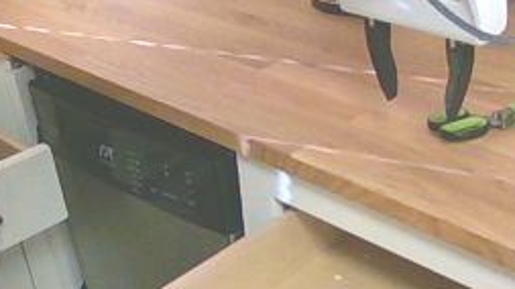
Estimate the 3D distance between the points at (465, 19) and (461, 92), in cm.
9.5
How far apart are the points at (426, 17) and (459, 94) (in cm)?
8.9
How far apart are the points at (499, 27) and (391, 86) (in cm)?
16.9
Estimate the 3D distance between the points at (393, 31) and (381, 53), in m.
0.027
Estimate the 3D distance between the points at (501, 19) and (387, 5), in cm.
12.4
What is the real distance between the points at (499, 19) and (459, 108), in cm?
11.8
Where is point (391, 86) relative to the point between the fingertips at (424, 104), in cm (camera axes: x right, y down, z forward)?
-3.5, -2.2, 1.4
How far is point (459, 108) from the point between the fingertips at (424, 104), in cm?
4.9
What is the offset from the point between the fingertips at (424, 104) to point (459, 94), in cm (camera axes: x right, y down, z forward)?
3.0, -0.5, -5.0
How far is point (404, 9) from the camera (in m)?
0.774
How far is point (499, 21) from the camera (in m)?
0.722
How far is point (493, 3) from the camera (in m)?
0.709
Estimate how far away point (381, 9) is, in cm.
79.6
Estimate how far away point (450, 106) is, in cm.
80.3
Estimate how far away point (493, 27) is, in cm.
71.9
